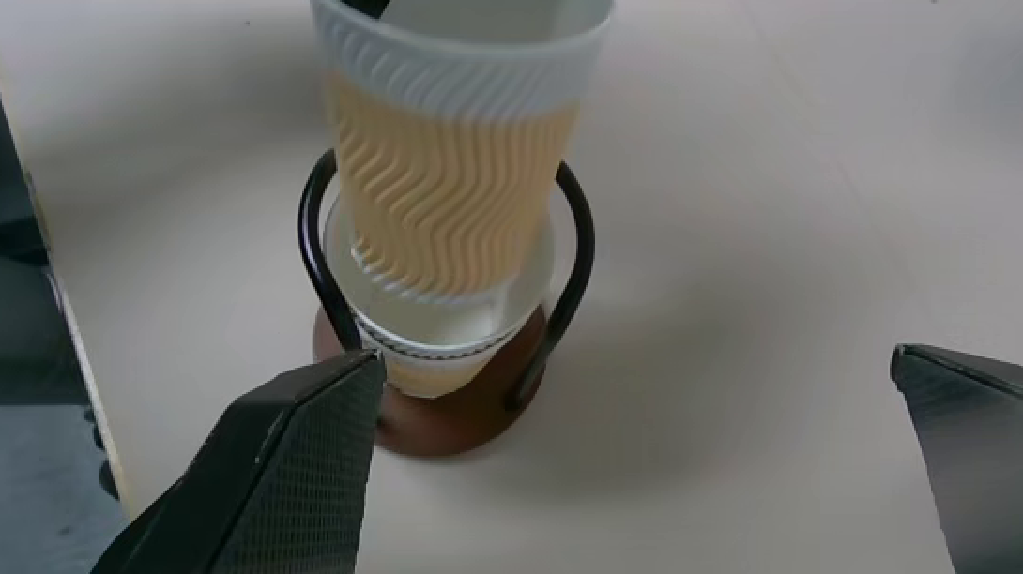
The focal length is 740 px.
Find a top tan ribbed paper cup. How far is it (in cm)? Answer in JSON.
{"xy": [457, 89], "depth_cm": 15.2}
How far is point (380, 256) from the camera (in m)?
0.205
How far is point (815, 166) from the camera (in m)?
0.436
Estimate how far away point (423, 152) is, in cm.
16.8
